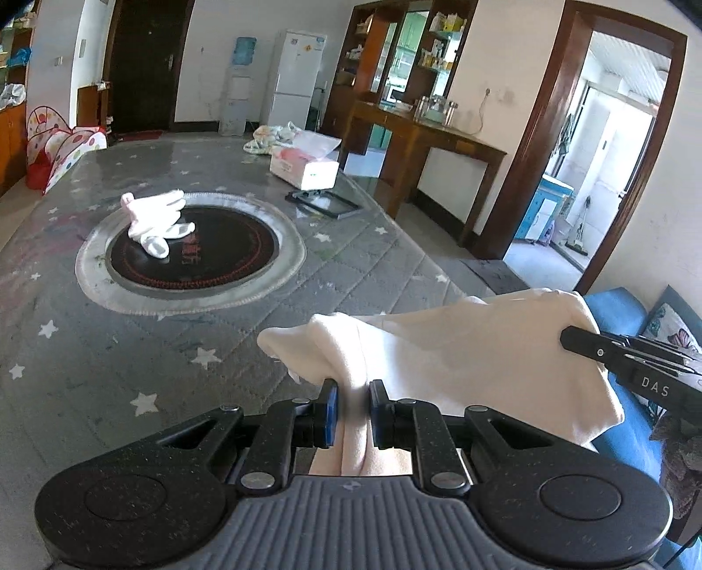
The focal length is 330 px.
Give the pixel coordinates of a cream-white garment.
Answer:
[461,351]

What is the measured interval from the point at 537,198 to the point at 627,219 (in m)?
1.252

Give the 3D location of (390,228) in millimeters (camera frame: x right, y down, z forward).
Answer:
(63, -137, 550)

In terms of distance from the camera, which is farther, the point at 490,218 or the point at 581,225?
the point at 581,225

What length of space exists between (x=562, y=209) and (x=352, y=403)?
3.854 metres

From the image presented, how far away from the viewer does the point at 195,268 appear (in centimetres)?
35.1

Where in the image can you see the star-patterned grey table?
(88, 351)

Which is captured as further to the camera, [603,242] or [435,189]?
[435,189]

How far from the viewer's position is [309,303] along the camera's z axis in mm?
347

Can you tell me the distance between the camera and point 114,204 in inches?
16.52

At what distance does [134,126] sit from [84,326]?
4392mm

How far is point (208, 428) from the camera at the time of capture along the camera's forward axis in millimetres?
82

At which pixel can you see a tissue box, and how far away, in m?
(305, 169), 0.560 m

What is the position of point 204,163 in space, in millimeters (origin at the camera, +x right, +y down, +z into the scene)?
(-334, -323, 624)

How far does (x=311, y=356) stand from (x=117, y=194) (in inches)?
21.25

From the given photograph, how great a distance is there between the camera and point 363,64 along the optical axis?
3.177 m

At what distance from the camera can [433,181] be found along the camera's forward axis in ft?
8.160

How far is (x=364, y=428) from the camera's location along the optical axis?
5.56 inches

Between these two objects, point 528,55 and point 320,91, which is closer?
point 528,55

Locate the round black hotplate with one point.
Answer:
(211, 259)

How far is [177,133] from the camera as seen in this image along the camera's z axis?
3214 mm
